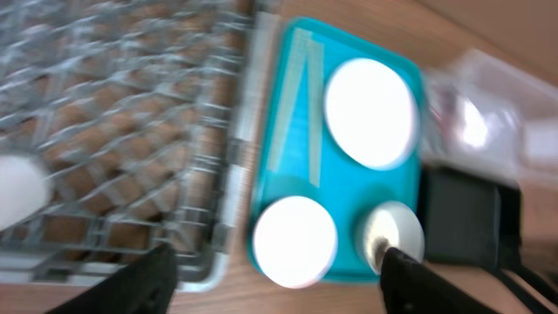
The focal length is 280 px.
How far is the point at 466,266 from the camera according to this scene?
0.576m

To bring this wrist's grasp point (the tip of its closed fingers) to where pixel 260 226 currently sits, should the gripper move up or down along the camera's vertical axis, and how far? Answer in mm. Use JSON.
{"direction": "down", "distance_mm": 59}

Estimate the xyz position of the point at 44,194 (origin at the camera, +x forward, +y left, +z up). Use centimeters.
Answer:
(30.3, 25.5, -4.0)

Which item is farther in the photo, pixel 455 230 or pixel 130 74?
pixel 455 230

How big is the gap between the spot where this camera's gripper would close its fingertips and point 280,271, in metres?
0.325

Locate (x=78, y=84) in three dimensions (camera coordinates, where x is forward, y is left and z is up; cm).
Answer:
(32.9, 23.6, 8.6)

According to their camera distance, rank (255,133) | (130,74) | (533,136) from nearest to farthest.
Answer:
(130,74), (255,133), (533,136)

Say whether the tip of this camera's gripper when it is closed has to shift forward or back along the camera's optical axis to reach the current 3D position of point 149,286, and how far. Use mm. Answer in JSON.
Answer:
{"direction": "back", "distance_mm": 19}

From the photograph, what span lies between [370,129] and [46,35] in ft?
1.551

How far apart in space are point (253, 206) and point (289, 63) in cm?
23.3

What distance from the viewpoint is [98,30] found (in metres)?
0.340

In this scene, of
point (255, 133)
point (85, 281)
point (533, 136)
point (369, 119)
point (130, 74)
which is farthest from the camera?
point (533, 136)

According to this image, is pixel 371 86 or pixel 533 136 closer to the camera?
pixel 371 86

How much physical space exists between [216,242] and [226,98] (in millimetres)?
201

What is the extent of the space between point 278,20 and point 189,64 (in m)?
0.171

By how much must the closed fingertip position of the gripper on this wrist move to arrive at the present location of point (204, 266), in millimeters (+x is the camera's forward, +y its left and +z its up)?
(227, 85, -90)

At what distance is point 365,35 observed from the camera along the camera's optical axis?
1.728 feet

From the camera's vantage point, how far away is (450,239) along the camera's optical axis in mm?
564

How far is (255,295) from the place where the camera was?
16.23 inches

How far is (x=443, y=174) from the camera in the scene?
1.869 feet

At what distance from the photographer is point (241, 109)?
33.2cm

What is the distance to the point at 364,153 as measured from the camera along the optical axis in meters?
0.495

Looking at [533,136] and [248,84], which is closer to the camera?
[248,84]

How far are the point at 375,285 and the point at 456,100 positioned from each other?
15.53 inches

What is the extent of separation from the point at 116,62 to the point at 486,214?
2.441 ft

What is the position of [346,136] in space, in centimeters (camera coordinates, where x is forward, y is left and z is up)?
(48.2, -11.3, 3.6)

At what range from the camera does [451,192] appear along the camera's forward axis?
57.4 cm
